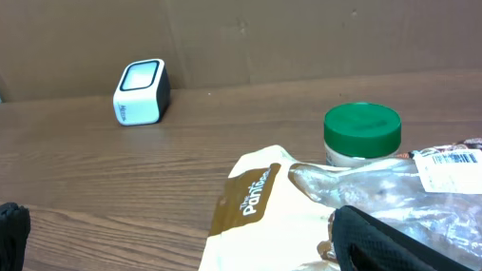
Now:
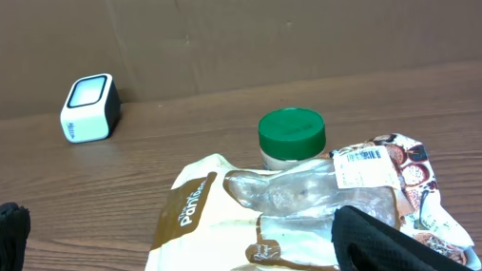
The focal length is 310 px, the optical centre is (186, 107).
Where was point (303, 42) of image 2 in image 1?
[369, 33]
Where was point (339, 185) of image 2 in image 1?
[426, 189]
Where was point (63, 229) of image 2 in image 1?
[116, 207]
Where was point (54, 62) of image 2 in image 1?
[108, 45]
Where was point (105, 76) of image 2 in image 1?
[157, 61]
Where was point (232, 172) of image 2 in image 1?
[297, 165]
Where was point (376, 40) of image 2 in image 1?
[457, 34]
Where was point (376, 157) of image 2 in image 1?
[471, 161]
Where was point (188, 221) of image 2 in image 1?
[252, 210]
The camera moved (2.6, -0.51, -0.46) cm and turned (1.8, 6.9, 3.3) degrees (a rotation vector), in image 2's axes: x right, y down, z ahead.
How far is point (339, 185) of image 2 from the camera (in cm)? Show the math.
Same point in image 1: (426, 189)
Lens distortion: small
Without the rotation = (426, 189) rotated by (-1.8, -6.9, -3.3) degrees = (377, 181)
Parallax in x = 377 − 339 = 38 px
Pixels from centre = 377 − 186 = 191 px
Depth = (focal length × move right − pixels from centre × move ahead) ÷ parallax = (310 × 2.6 − 191 × (-0.46)) ÷ 38 = (806 − (-87.86)) ÷ 38 = 893.86 ÷ 38 = 23.5 cm
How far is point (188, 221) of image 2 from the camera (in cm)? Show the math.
Same point in image 1: (252, 210)
Lens distortion: small
Without the rotation = (252, 210) rotated by (-1.8, -6.9, -3.3) degrees = (220, 216)
Parallax in x = 220 − 188 = 32 px
Pixels from centre = 220 − 186 = 34 px
Depth = (focal length × move right − pixels from centre × move ahead) ÷ parallax = (310 × 2.6 − 34 × (-0.46)) ÷ 32 = (806 − (-15.64)) ÷ 32 = 821.64 ÷ 32 = 25.7 cm
